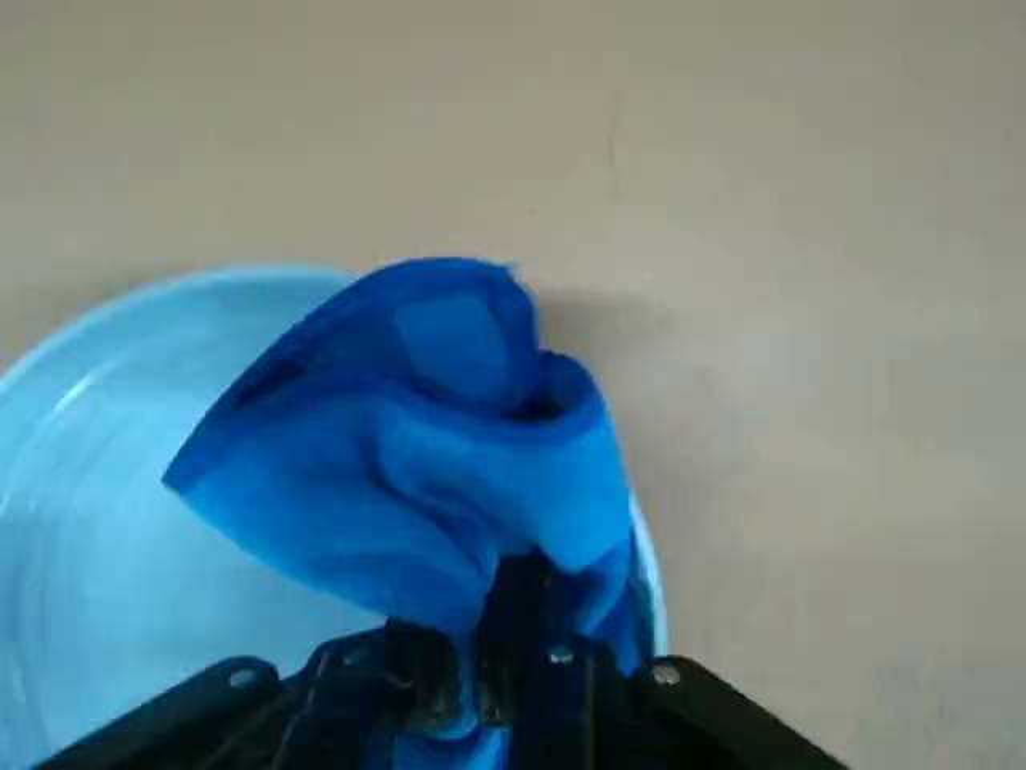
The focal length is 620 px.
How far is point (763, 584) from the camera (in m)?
0.184
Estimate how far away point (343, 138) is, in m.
0.173
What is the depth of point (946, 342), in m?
0.178
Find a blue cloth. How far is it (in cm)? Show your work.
Location: (404, 445)
Opposite edges: (259, 357), (630, 530)
Apparent size = √((630 - 259)² + (530 - 357)²) = 409 px
Actual size ≈ 9.7 cm
Depth = focal length × actual size / apparent size = 620 × 9.7 / 409 = 14.7 cm
